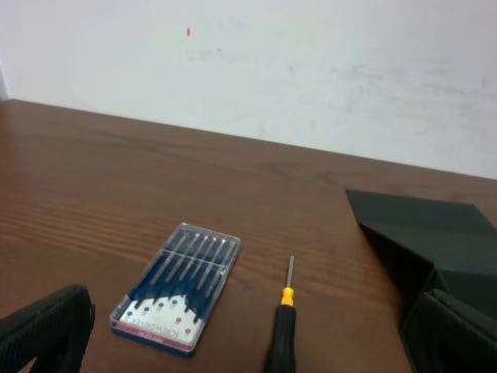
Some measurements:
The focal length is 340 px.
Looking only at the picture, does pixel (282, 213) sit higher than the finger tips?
yes
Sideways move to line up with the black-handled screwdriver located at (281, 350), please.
right by 1.9 centimeters
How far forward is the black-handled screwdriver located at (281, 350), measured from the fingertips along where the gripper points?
10.3 centimeters
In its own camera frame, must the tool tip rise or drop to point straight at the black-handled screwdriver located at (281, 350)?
down
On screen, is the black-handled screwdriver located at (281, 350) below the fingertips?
yes
